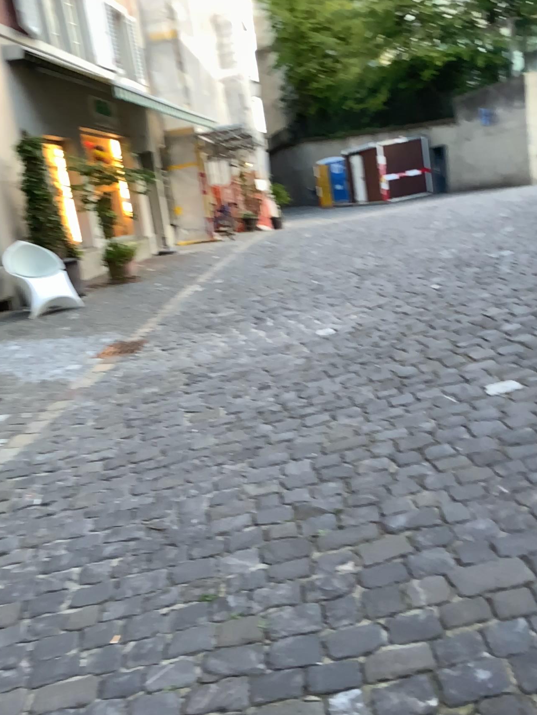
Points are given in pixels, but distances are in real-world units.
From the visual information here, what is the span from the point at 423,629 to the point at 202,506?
1.16m

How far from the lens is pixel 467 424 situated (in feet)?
9.50

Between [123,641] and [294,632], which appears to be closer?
[294,632]

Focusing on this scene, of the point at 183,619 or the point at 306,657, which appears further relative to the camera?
the point at 183,619

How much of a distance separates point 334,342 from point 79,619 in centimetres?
277

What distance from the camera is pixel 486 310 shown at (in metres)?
4.47

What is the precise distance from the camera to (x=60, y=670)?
196cm

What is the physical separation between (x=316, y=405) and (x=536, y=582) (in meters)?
1.76

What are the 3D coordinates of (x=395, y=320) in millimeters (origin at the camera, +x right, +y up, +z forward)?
(904, 264, 4774)

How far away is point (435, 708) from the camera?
1548mm

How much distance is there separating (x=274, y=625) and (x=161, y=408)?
7.23ft

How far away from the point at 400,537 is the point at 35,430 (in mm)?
2618

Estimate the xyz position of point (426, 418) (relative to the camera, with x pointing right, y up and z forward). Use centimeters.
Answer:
(72, -28, 305)

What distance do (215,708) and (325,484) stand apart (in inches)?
43.4

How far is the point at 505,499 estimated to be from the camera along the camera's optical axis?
227 centimetres

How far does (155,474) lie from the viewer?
3107mm

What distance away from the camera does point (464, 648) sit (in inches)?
66.4

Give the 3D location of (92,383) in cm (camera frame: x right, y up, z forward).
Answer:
(-126, -19, 479)

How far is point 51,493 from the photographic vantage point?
316 centimetres

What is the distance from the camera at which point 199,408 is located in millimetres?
3850
